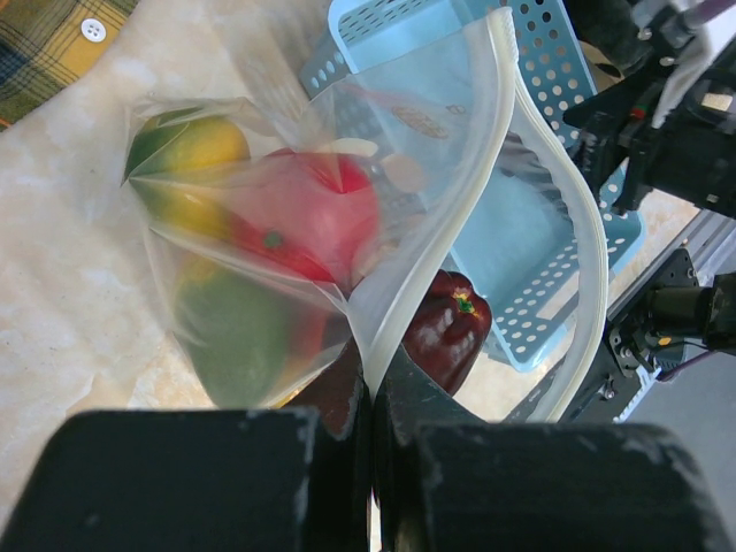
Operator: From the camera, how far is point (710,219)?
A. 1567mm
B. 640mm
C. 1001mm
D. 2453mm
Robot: B. 640mm
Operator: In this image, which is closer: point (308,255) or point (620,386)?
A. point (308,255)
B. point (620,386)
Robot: A. point (308,255)
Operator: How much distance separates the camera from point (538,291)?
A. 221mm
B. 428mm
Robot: B. 428mm
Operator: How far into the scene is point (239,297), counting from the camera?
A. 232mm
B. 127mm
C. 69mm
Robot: A. 232mm
